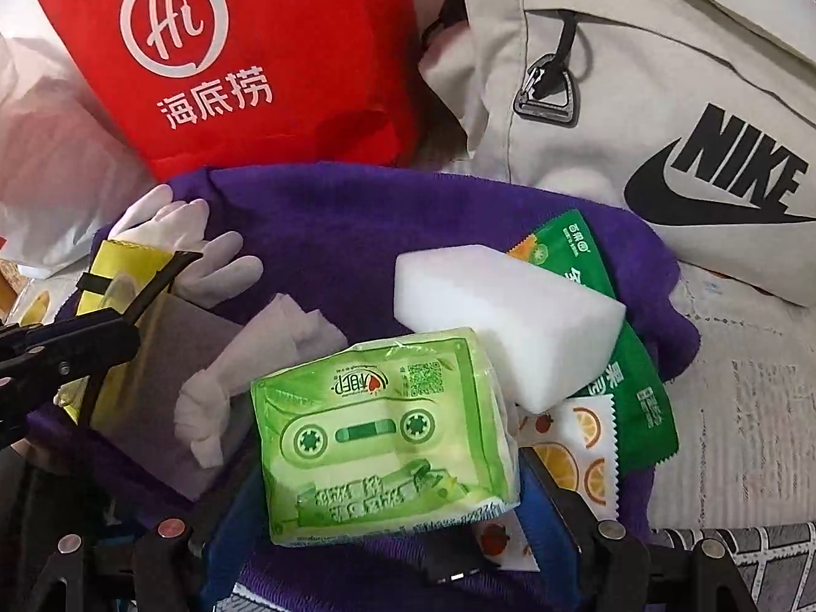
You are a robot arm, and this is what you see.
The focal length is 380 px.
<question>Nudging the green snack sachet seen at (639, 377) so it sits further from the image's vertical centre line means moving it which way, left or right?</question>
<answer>right</answer>
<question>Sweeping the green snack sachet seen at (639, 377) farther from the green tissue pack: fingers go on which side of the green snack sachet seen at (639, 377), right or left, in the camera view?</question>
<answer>left</answer>
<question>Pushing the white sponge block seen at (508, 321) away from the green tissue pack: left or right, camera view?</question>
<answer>right</answer>
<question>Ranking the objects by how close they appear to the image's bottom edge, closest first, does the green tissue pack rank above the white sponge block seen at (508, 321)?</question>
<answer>yes</answer>
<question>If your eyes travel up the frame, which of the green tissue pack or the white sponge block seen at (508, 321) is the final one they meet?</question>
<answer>the white sponge block</answer>
